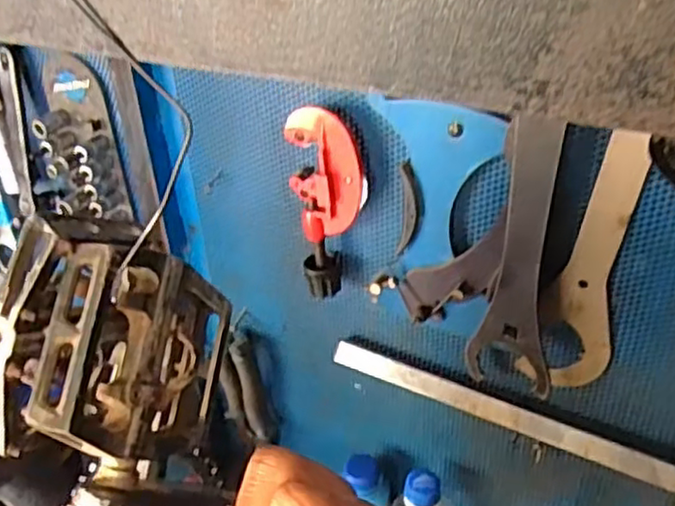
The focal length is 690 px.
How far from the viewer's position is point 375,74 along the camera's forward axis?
19.8 centimetres

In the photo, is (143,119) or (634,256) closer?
(634,256)

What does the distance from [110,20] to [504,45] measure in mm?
139

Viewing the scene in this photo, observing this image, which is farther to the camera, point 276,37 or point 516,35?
point 276,37

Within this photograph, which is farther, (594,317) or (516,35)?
(594,317)

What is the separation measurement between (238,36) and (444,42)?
0.224 feet

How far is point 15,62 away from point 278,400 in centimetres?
40.1

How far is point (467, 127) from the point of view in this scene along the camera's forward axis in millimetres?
430

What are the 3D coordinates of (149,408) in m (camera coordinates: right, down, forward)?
(-0.084, 0.070, 0.307)

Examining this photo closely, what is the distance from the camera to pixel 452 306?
502mm

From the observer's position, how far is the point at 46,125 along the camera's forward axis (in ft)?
1.991

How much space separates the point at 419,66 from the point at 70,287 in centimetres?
17.2

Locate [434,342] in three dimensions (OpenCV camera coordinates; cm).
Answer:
(7.6, 7.0, 53.7)

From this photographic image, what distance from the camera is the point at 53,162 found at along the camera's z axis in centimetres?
62.6

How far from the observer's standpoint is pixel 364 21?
0.191 metres

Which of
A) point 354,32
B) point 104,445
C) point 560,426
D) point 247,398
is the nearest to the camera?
point 354,32

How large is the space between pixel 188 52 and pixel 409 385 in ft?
1.236

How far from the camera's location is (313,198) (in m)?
0.492

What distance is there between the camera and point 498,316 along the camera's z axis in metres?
0.473

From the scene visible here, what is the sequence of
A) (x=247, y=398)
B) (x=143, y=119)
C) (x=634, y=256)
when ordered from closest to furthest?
1. (x=634, y=256)
2. (x=143, y=119)
3. (x=247, y=398)

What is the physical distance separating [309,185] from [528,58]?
0.321m

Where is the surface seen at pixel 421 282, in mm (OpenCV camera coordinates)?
(61, 22, 502)

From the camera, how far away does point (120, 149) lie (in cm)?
60.9
